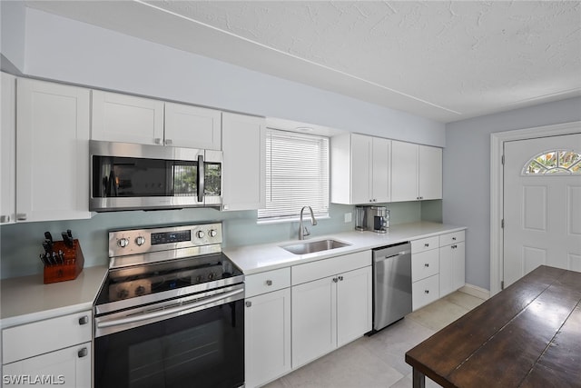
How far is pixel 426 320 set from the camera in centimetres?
281

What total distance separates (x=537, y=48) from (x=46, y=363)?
351 cm

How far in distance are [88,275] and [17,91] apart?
1.12m

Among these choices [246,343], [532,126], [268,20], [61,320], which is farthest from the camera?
[532,126]

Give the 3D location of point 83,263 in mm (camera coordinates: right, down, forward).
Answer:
(-1429, 475, 1656)

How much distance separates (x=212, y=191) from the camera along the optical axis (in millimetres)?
1857

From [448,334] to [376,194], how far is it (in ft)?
6.32

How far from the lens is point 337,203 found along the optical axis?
3.01 m

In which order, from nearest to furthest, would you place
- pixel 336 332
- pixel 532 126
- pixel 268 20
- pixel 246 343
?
pixel 268 20 < pixel 246 343 < pixel 336 332 < pixel 532 126

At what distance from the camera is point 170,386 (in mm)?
1414

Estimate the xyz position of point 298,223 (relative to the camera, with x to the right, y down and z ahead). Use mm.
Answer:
(87, 337, 2705)

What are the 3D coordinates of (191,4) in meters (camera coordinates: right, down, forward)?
(-0.55, -1.04, 1.32)

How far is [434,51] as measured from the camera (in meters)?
1.75

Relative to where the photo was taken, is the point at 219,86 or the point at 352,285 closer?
the point at 219,86

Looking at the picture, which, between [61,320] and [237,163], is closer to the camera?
[61,320]

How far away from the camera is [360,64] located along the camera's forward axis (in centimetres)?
193

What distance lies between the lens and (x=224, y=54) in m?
1.80

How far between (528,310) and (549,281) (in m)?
0.71

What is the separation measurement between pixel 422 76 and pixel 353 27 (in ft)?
3.42

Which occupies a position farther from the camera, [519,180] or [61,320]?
[519,180]

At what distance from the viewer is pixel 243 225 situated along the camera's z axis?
7.67 ft

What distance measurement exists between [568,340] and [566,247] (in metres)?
2.37

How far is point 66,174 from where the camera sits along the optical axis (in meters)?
1.41
